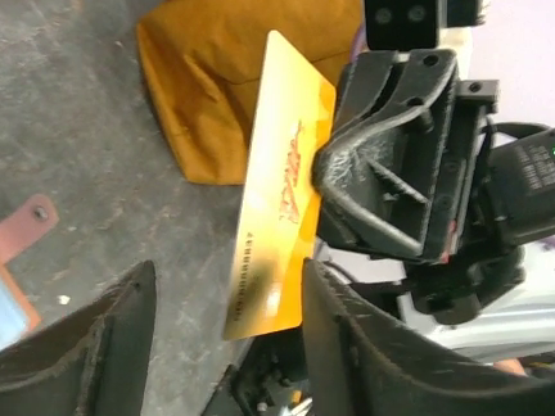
Which is more close to camera, the point at (283, 399) or the point at (454, 81)?
point at (454, 81)
Which is more close to camera, the point at (424, 249) or the point at (68, 171)?
point at (424, 249)
Which is more close to camera, the point at (383, 216) or the card at (283, 189)?
card at (283, 189)
Which is more close to camera, the point at (359, 18) or the point at (492, 36)?
point at (359, 18)
